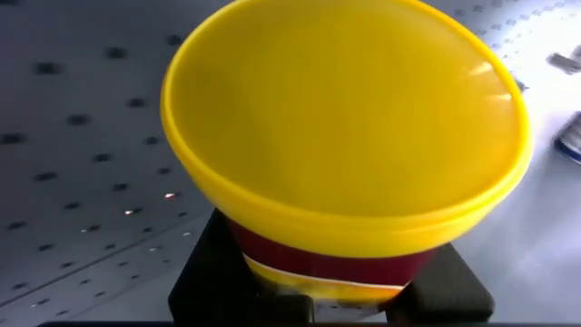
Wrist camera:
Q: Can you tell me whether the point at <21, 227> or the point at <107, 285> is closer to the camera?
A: The point at <21, 227>.
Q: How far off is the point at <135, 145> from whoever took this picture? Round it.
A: 0.18 m.
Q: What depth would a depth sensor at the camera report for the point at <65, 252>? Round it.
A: 0.20 m.
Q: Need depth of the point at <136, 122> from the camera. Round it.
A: 0.17 m.
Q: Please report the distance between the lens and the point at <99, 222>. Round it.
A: 0.20 m.
